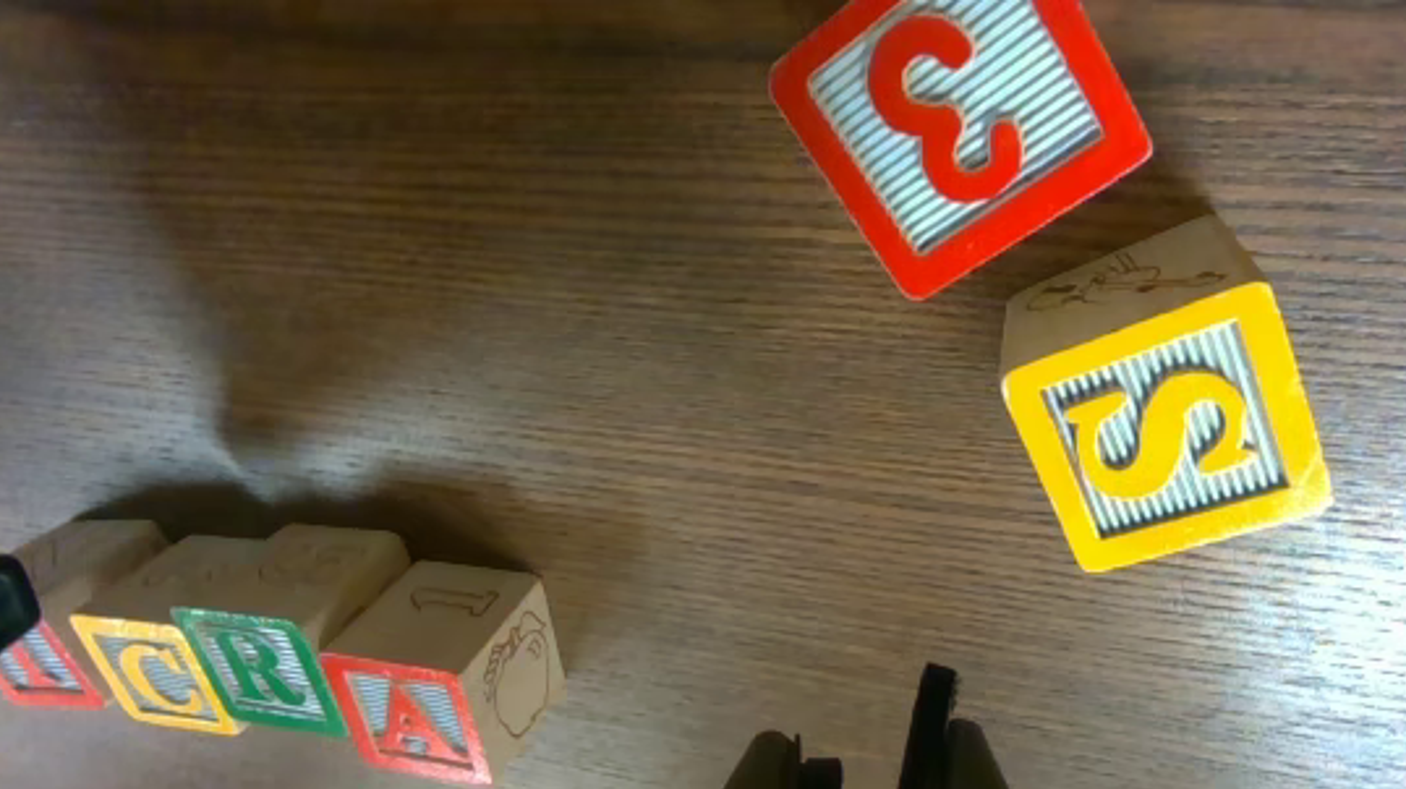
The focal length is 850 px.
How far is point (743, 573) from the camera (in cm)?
16.3
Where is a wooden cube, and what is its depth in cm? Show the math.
Position in the image: (82, 552)
Edge pixels: (30, 706), (100, 523)
Apparent size = √((100 - 30)² + (706 - 523)²) = 196 px
Physical size ≈ 4.2 cm
Depth = focal length × physical size / apparent size = 850 × 4.2 / 196 = 18.2 cm
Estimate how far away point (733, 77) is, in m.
0.120
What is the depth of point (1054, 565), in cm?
14.7
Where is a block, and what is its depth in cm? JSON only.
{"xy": [1151, 377], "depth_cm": 9.7}
